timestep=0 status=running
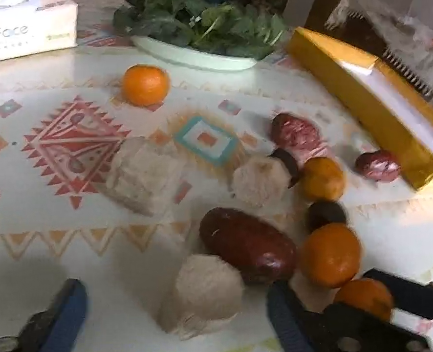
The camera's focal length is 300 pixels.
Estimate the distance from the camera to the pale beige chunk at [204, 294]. 3.9 inches
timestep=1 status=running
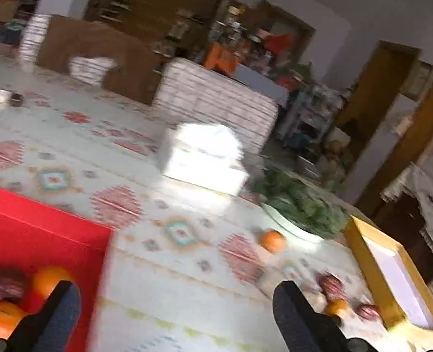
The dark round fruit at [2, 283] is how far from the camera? 6.9 inches
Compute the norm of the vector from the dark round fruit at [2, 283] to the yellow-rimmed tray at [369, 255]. 24.1 inches
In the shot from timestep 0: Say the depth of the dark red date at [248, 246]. 5.1 inches
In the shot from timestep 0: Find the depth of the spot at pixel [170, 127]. 8.4 inches
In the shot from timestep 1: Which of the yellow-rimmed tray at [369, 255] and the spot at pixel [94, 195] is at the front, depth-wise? The spot at pixel [94, 195]
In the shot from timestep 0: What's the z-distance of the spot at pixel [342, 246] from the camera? 5.5 inches
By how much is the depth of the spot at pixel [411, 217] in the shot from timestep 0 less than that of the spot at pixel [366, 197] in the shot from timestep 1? 98.5 inches
